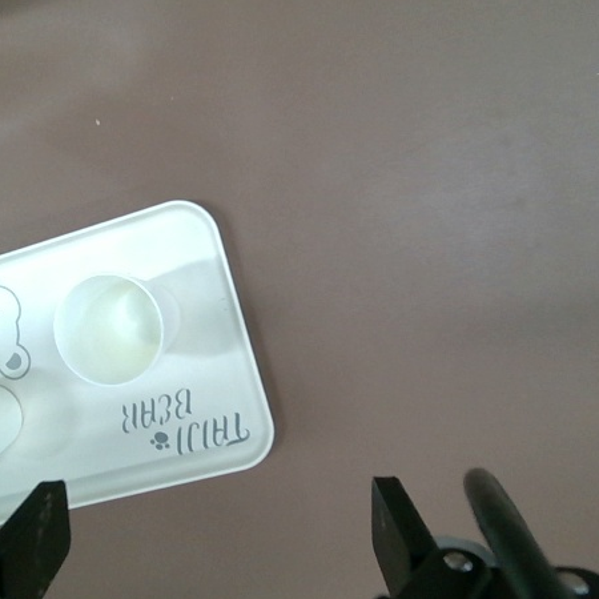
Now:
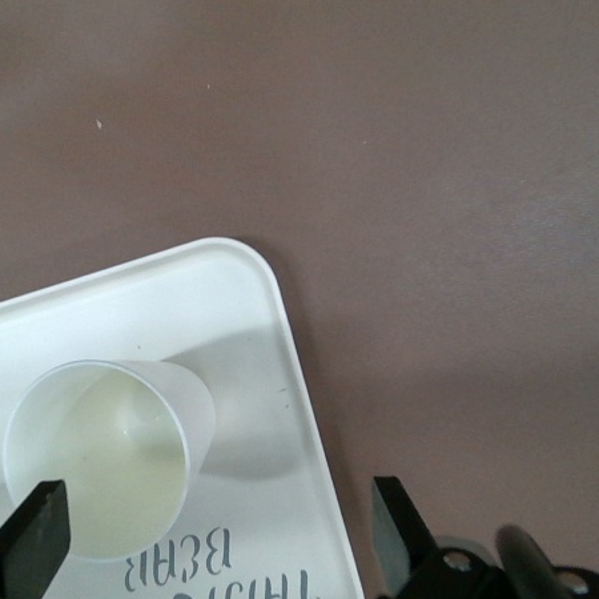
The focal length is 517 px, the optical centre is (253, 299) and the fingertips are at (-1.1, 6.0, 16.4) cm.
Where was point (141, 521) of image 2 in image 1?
[132, 383]
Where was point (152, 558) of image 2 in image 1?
[140, 410]
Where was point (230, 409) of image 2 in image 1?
[189, 311]
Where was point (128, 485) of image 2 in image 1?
[125, 356]
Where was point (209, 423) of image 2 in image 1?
[176, 321]
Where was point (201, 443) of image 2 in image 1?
[171, 334]
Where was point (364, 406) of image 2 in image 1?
[275, 311]
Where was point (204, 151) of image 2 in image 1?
[169, 142]
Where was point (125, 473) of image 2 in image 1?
[123, 350]
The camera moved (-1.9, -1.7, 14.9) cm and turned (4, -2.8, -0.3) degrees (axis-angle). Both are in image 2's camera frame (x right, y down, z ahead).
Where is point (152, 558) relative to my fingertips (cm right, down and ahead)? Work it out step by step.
Same point in image 1: (140, 410)
Lens distortion: small
Corrected for the turn = (140, 410) rotated by (-4, 2.8, 0.3) degrees = (164, 447)
Shift in y = 447 - 558 = -111 px
Pixels from centre = 447 - 299 = 148 px
Depth = (focal length * move down - pixels from centre * move ahead) / shift = (517 * (-1.7) - 148 * 14.9) / (-111) = (-878.9 - 2205.2) / (-111) = -3084.1 / (-111) = 27.8 cm
Right of the camera: about -5.5 cm
Down from the camera: about 14.1 cm
Offset = (right, down, depth) - fingertips = (-5.5, 14.1, 27.8) - (-1.1, 6.0, 16.4) = (-4.4, 8.1, 11.4) cm
Would the fingertips close on that exact spot? no
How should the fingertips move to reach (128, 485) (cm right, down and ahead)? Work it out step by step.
Same point in image 1: (125, 356)
Lens distortion: small
Corrected for the turn = (125, 356) rotated by (-4, 2.8, 0.3) degrees = (150, 391)
Shift in y = 391 - 485 = -94 px
Pixels from centre = 391 - 299 = 92 px
Depth = (focal length * move down - pixels from centre * move ahead) / shift = (517 * (-1.7) - 92 * 14.9) / (-94) = (-878.9 - 1370.8) / (-94) = -2249.7 / (-94) = 23.9 cm
Right of the camera = (x - centre x) * depth / focal length = (128 - 253) * 23.9 / 517 = -5.8 cm
Down from the camera = (y - centre y) * depth / focal length = (485 - 299) * 23.9 / 517 = 8.6 cm
Offset = (right, down, depth) - fingertips = (-5.8, 8.6, 23.9) - (-1.1, 6.0, 16.4) = (-4.7, 2.6, 7.5) cm
Would the fingertips close on that exact spot? no
